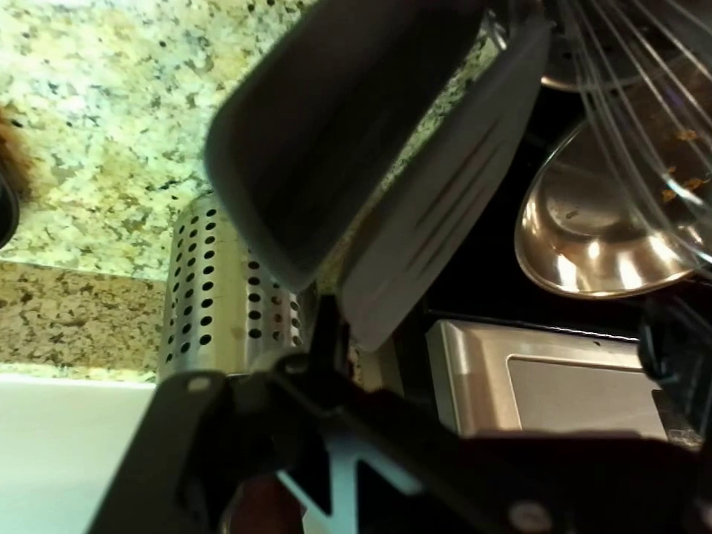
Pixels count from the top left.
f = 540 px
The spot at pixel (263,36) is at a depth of 37 cm.
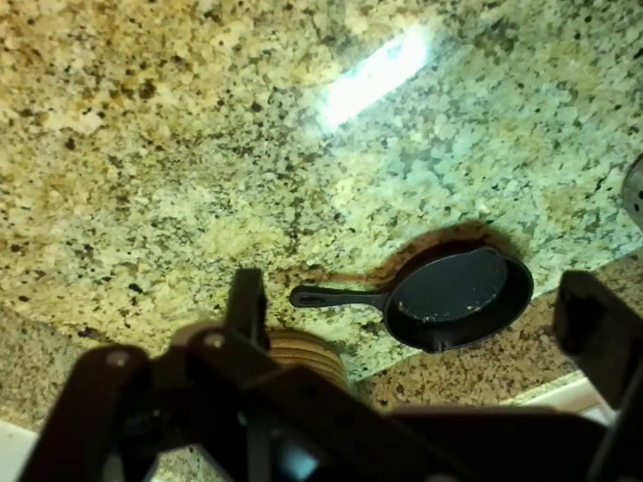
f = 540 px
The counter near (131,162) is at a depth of 44 cm.
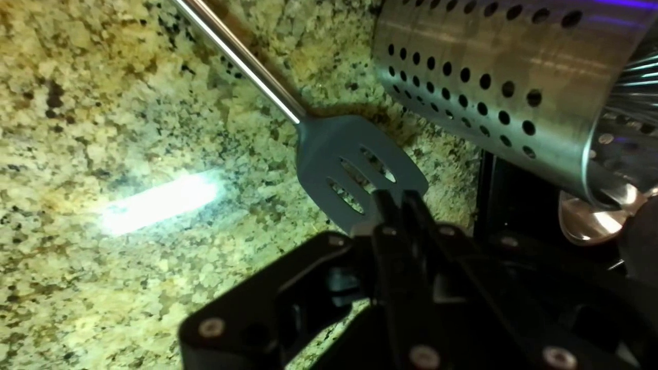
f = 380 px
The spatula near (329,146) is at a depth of 30 cm.
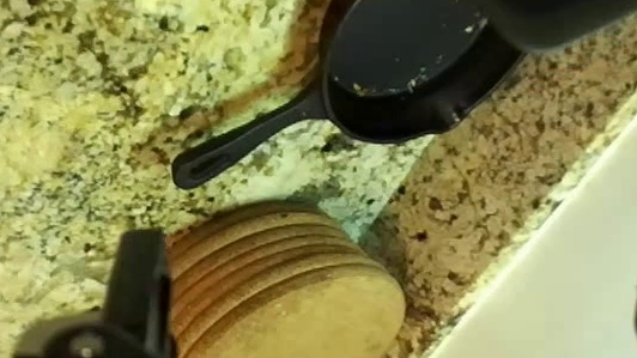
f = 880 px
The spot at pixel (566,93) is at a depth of 57 cm.
